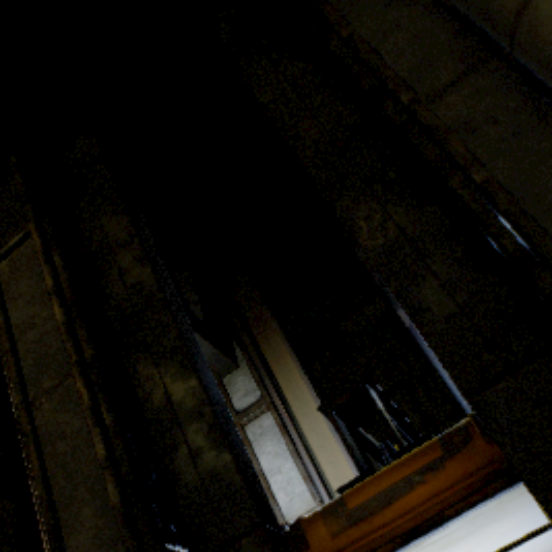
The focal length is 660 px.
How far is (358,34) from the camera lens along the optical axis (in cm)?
446

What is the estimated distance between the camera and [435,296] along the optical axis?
3.71 meters

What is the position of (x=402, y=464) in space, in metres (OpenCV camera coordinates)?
(0.74, 1.12, 3.78)

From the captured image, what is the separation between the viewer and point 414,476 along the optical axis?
3.67m

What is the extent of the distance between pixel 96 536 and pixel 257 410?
480 cm

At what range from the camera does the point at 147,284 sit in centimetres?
480

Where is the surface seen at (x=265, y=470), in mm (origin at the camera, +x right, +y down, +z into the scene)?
(-124, 2405, 7791)

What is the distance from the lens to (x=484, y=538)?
4.13 m

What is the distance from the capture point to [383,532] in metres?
3.56

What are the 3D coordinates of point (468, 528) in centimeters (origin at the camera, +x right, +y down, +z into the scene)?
(116, 153, 382)

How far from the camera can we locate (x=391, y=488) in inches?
145

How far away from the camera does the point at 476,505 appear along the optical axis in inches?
136

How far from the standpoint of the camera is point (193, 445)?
391 cm
